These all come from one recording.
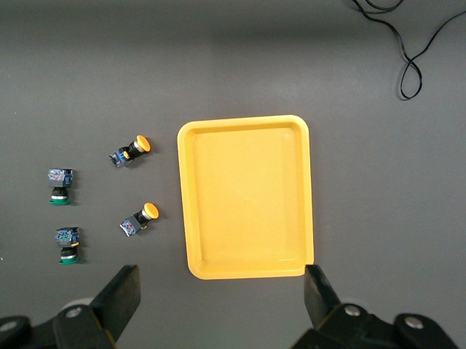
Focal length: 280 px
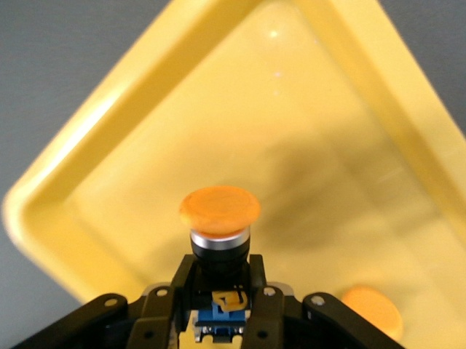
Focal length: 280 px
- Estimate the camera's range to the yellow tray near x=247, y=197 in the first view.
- 604 mm
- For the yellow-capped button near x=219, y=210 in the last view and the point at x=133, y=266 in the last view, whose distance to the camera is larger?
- the point at x=133, y=266 in the last view
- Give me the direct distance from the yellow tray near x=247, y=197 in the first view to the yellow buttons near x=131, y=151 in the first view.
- 262 mm
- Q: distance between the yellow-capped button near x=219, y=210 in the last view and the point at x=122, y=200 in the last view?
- 113 mm
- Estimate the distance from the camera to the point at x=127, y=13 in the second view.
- 162 mm
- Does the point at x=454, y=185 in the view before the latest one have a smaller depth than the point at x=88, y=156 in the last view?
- no
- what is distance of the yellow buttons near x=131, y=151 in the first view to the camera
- 585 mm
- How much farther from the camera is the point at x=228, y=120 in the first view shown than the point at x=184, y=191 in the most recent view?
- 364 mm
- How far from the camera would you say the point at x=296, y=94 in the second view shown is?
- 163 mm
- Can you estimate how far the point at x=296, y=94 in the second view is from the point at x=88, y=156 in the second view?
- 136 mm
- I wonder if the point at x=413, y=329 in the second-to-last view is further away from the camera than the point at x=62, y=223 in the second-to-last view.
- no
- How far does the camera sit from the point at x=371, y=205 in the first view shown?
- 592 mm
